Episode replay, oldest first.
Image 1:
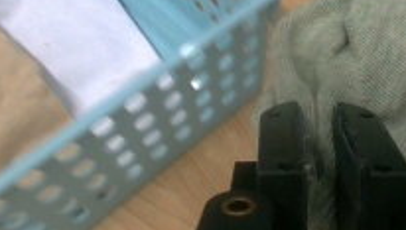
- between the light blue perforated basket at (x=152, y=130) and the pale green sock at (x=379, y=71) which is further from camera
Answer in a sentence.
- The light blue perforated basket is farther.
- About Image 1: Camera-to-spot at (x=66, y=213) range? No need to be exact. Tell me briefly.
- 19 cm from the camera.
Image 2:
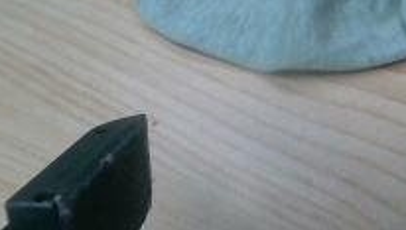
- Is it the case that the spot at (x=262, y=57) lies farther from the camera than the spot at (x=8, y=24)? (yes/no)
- No
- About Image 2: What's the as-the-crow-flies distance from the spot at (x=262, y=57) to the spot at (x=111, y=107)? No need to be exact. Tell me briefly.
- Looks like 6 cm.
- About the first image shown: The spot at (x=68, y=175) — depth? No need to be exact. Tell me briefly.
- Maybe 17 cm.
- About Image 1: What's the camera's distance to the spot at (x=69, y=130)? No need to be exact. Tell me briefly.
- About 15 cm from the camera.
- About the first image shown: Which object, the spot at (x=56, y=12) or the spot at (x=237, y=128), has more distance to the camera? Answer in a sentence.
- The more distant is the spot at (x=56, y=12).
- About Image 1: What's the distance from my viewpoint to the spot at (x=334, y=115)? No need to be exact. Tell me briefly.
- Estimated at 9 cm.
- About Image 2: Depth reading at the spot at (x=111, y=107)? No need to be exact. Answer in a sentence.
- That's 17 cm.
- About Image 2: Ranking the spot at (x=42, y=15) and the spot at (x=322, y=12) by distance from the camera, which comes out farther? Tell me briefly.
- the spot at (x=42, y=15)
